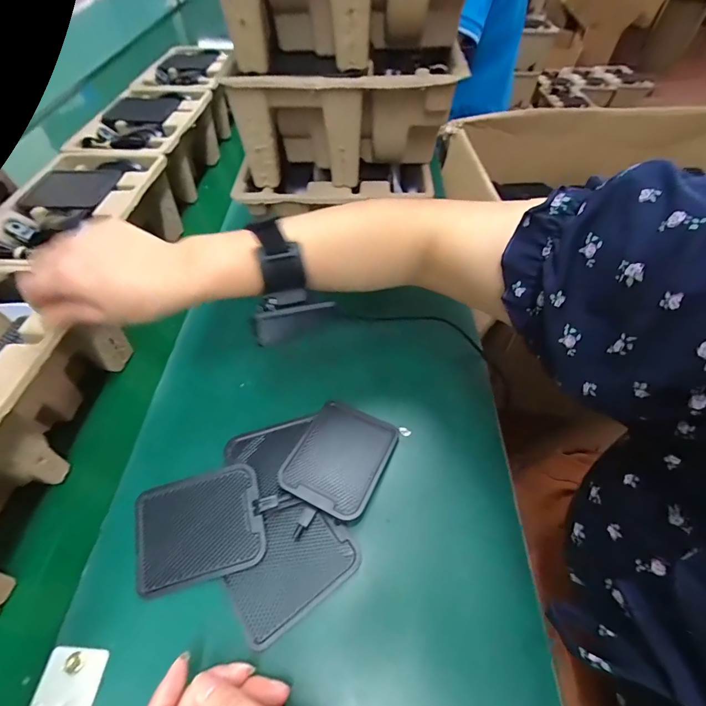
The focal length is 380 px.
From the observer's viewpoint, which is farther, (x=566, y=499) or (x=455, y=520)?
(x=455, y=520)

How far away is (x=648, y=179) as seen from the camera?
189 millimetres

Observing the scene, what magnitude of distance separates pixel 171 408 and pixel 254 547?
0.174 m

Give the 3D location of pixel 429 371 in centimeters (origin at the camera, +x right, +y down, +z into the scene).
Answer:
(8.4, 2.0, 41.9)

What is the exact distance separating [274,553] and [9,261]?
1.243 feet

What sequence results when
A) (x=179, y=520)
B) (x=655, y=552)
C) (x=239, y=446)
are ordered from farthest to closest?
(x=239, y=446), (x=179, y=520), (x=655, y=552)

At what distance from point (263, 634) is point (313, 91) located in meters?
0.447

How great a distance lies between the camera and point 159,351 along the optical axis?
0.451 m

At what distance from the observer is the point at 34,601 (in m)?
0.330

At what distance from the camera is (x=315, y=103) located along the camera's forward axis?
363 mm

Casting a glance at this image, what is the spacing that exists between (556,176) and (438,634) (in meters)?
0.842

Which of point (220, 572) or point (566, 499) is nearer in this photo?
point (220, 572)

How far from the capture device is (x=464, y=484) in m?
0.434

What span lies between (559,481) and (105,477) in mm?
475

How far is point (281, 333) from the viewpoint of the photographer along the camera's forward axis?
0.327 metres

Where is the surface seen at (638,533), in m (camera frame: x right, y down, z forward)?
(0.155, 0.098, 0.207)

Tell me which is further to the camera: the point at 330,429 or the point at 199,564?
the point at 330,429

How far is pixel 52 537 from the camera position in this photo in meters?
0.357

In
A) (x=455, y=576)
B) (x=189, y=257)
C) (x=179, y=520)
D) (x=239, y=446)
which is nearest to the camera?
(x=189, y=257)

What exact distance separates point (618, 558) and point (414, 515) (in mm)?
247

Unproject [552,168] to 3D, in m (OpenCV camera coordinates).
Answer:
(0.408, -0.378, 0.779)

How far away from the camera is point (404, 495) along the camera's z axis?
1.444 feet

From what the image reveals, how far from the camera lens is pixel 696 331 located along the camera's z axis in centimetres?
16.3
